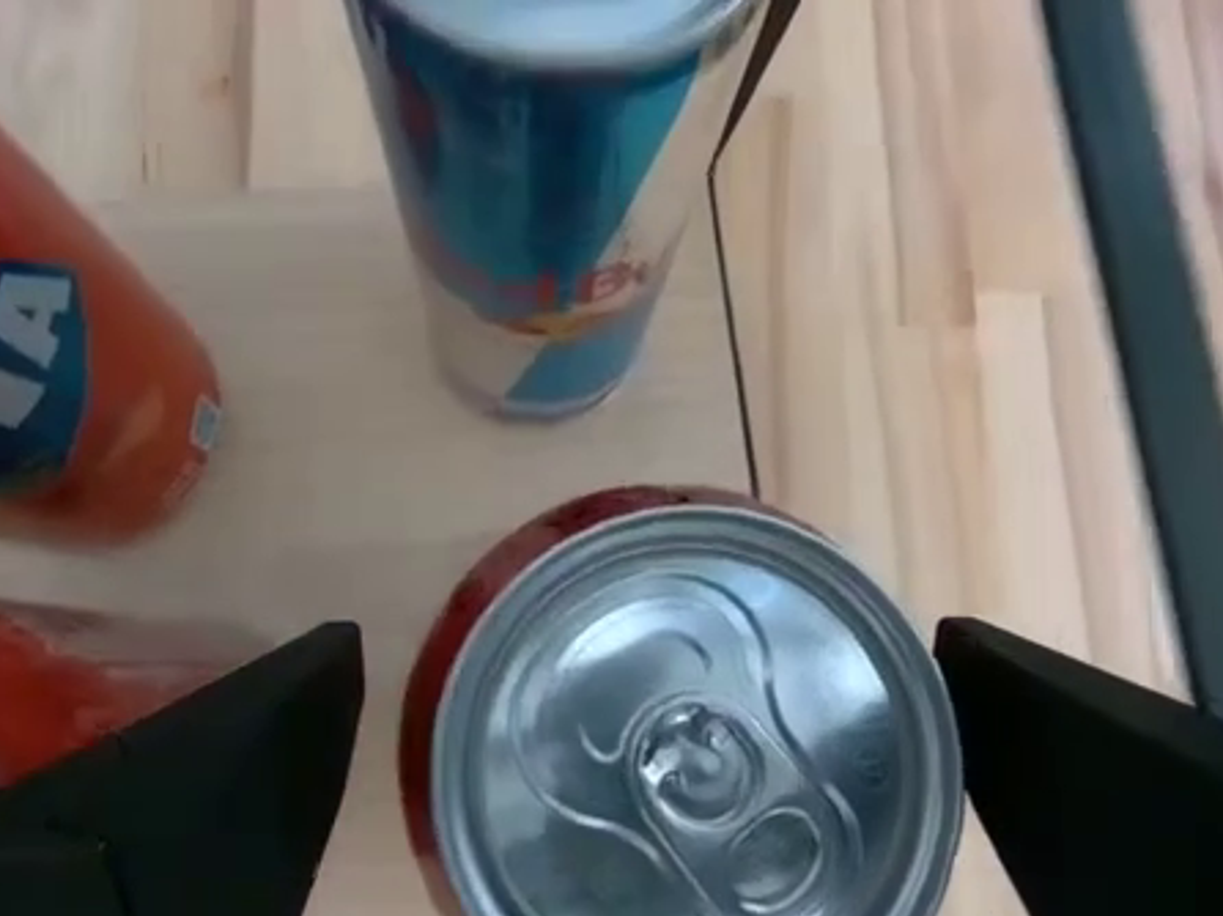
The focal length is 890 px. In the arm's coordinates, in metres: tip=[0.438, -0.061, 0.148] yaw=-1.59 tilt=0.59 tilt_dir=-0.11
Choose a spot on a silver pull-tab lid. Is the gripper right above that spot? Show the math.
Silver pull-tab lid: pixel (675, 755)
Going straight down, the gripper lands at: (661, 648)
Gap right in the picture ≈ -0.001 m
Gap up in the picture ≈ -0.012 m
Picture right, in the arm's axes = (cos(yaw), sin(yaw)) = (cos(-1.59), sin(-1.59)) = (-0.019, -1.000)
Picture up, in the arm's axes = (-sin(yaw), cos(yaw)) = (1.000, -0.019)
Move = gap right × picture right + gap up × picture up = -0.001 × (-0.019, -1.000) + (-0.012) × (1.000, -0.019) = (-0.012, 0.001) m
Target = tip + move = (0.438, -0.061) + (-0.012, 0.001) = (0.426, -0.060) m
Distance to move = √((-0.012)² + 0.001²) = 0.012 m
Lined up (within 0.02 m)? 0.012 < 0.02, so yes
